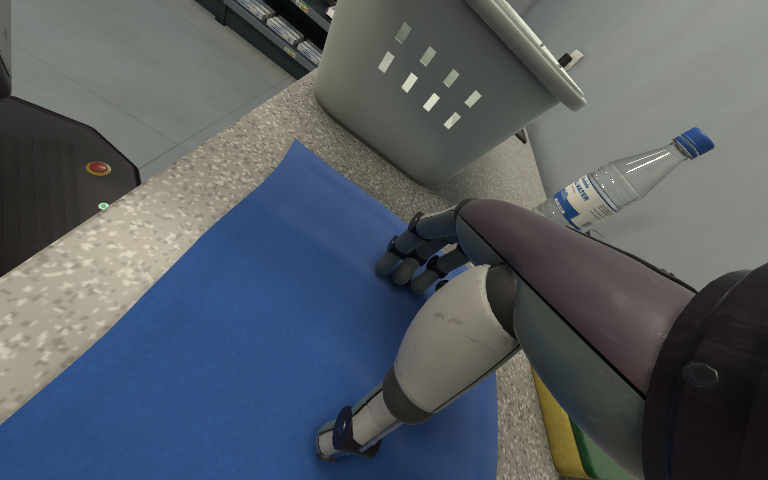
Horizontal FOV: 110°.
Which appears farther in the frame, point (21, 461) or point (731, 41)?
point (731, 41)

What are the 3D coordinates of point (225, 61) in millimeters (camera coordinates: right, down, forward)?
(-919, -1035, 1569)

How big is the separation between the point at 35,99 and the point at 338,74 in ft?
4.60

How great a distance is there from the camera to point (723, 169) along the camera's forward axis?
37.0 centimetres

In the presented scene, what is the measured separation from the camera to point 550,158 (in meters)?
0.70

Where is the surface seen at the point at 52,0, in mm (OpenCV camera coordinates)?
(-1420, -1026, 1159)

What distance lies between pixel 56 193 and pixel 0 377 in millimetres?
866

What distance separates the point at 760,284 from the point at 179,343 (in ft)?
0.60

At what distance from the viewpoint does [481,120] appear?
249 mm

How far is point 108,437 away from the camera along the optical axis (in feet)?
0.34

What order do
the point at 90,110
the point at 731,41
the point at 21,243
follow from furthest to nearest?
the point at 90,110 → the point at 21,243 → the point at 731,41

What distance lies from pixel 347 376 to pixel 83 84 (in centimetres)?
161.9

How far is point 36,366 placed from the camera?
10.5 cm

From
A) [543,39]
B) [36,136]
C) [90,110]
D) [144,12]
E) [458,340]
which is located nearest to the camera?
[458,340]

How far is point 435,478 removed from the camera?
0.541 feet

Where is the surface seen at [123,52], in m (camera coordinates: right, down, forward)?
(-1.182, -0.851, 1.227)

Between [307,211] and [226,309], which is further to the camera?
[307,211]

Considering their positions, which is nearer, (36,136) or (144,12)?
(36,136)

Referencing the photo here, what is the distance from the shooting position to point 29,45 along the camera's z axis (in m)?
1.02

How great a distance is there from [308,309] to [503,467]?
0.613 ft

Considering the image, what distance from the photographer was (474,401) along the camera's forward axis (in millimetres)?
210

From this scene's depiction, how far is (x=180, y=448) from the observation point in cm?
11.3

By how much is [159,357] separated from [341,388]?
91mm
